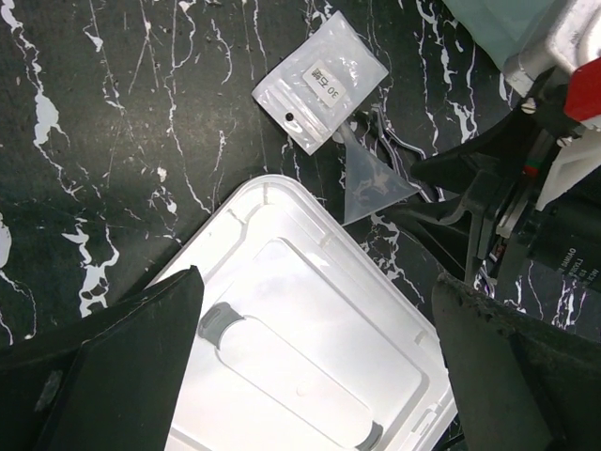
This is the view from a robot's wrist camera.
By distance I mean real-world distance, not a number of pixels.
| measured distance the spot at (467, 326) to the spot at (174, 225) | 207 mm |
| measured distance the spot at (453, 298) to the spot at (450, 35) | 298 mm |
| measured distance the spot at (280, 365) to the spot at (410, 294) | 132 mm |
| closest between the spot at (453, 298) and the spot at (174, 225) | the spot at (453, 298) |
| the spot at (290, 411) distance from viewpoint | 316 mm |
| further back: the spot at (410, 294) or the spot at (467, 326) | the spot at (410, 294) |
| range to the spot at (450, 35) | 342 mm |
